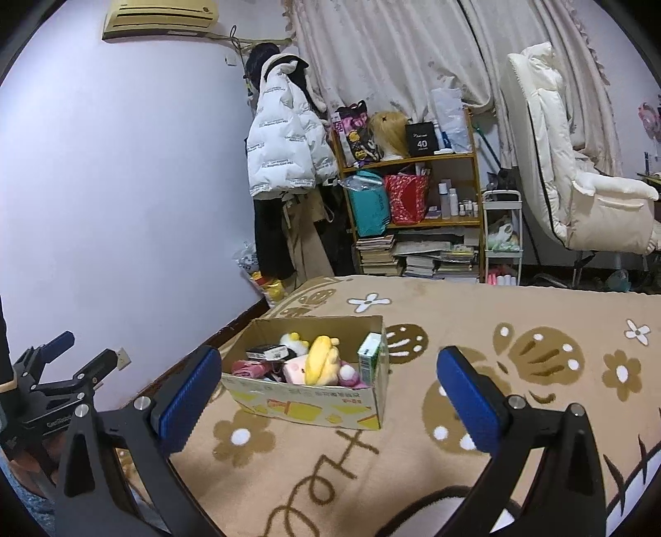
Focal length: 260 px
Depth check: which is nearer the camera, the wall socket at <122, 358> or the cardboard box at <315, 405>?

The cardboard box, I think.

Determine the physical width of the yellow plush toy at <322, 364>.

Around 45 mm across.

